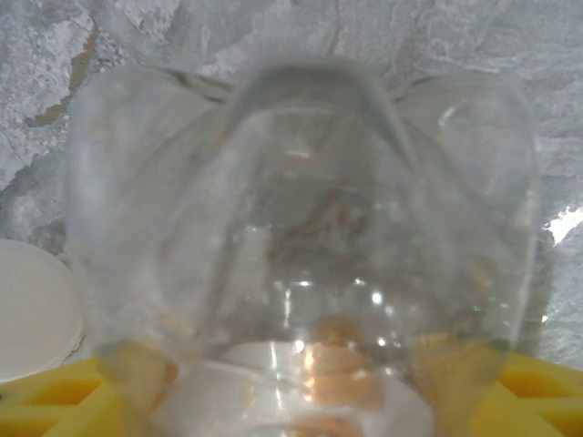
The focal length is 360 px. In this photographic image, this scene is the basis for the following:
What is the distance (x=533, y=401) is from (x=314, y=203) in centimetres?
5.5

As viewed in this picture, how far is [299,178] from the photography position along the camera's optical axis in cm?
8.0

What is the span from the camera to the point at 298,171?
0.080 meters

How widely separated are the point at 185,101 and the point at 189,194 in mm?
23

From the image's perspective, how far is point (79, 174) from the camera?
0.105 m

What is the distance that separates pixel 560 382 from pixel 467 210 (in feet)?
0.119

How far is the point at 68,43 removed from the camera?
0.310 feet

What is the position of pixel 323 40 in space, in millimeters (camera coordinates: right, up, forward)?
(7, 38, 76)

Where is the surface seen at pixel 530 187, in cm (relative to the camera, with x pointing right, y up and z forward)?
(4.9, 0.7, 7.3)

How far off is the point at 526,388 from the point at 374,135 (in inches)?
2.36

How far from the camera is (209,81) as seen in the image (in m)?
0.086

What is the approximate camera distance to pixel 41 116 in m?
0.104

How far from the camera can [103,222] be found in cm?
10.5

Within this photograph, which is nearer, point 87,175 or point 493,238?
point 493,238

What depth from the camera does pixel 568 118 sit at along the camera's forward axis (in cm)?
6.6

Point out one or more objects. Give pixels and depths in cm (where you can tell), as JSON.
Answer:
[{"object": "white cap", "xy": [32, 310], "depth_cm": 9.4}, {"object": "clear bottle", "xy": [301, 209]}]

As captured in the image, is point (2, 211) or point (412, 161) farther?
point (2, 211)
